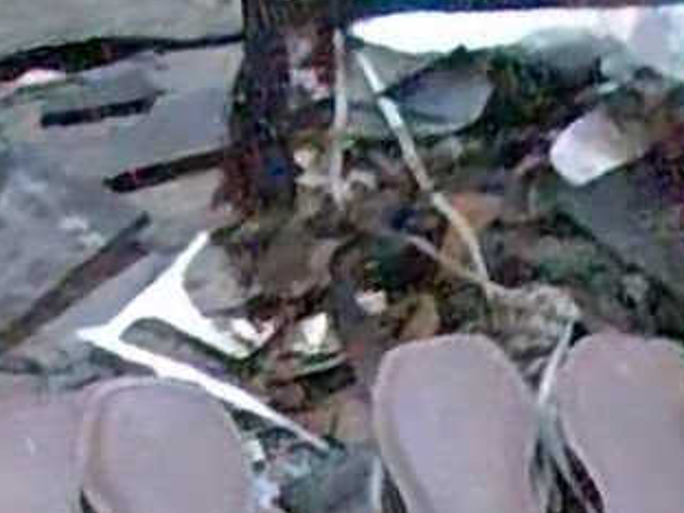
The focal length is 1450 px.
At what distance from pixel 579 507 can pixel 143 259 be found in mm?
439

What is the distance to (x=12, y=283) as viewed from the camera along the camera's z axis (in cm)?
109.4

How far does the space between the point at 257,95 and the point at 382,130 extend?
106mm

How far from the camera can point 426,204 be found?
1050 millimetres

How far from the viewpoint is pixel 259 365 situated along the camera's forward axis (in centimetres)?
97.9

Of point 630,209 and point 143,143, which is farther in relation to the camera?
point 143,143

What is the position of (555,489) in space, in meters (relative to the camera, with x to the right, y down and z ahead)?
(0.116, 0.126, 0.783)

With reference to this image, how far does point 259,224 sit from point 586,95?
289 millimetres

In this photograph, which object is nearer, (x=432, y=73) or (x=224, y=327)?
(x=224, y=327)

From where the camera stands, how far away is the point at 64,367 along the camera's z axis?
1.019 m

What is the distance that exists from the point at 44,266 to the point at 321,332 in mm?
239

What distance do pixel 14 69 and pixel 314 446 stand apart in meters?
0.508

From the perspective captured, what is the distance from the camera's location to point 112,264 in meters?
1.093

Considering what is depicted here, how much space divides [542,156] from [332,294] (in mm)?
182

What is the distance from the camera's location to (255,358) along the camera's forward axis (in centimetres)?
98.3

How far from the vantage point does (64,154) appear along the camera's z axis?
115.2 centimetres

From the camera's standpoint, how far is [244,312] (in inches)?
40.74

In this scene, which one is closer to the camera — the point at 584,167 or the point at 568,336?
the point at 568,336

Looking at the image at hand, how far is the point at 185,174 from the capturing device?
1137 mm

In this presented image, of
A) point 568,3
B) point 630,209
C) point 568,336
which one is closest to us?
point 568,336

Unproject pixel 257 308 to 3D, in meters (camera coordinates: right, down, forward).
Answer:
(-0.060, 0.037, 1.033)

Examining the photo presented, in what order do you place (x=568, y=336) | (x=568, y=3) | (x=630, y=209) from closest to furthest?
(x=568, y=336) → (x=630, y=209) → (x=568, y=3)

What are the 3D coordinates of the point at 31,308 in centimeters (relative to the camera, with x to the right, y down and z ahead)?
(-23.2, 3.9, 108.7)
